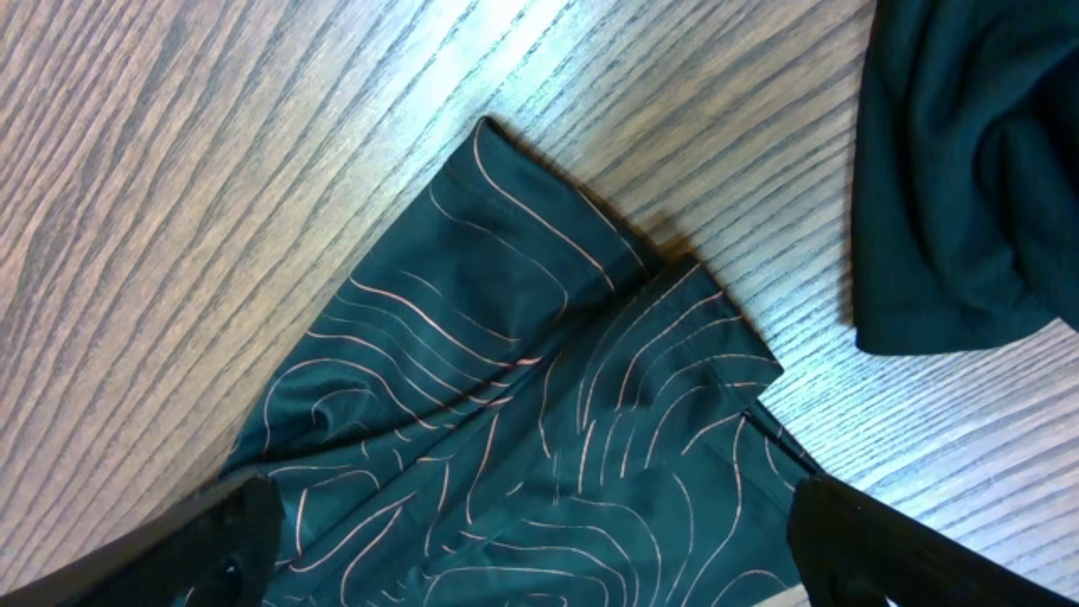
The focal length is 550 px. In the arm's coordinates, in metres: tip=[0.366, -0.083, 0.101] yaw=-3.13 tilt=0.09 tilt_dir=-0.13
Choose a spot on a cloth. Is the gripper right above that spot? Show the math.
Cloth: at (515, 439)
Going straight down, the gripper lands at: (563, 286)
Offset right in the image ≈ -0.016 m
Offset up in the image ≈ -0.055 m
Image right, in the arm's axes = (cos(yaw), sin(yaw)) = (cos(-3.13), sin(-3.13)) = (-1.000, -0.012)
Image up, in the arm's axes = (-sin(yaw), cos(yaw)) = (0.012, -1.000)
Move = offset right × image right + offset up × image up = -0.016 × (-1.000, -0.012) + (-0.055) × (0.012, -1.000) = (0.015, 0.055) m
New position = tip + move = (0.366, -0.083) + (0.015, 0.055) = (0.381, -0.028) m
Length of the move = √(0.015² + 0.055²) = 0.057 m
Lined up (within 0.02 m)? 0.057 ≥ 0.02, so no
